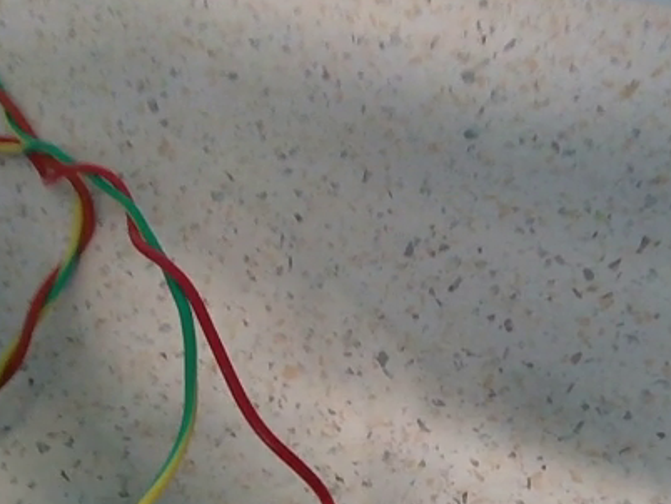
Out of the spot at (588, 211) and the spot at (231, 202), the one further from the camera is the spot at (231, 202).
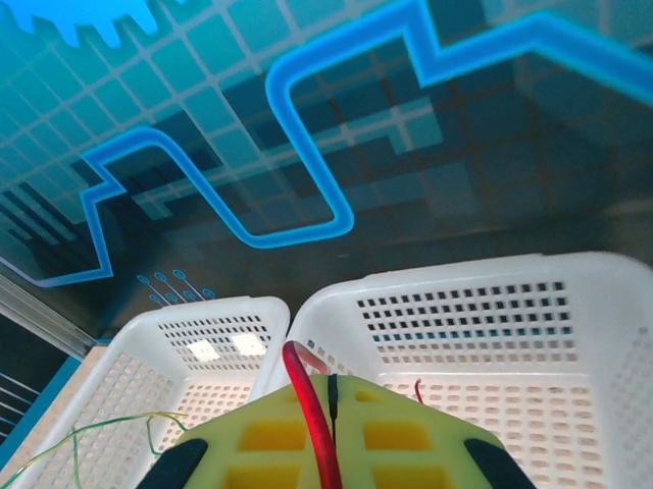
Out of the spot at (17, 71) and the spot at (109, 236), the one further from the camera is the spot at (109, 236).
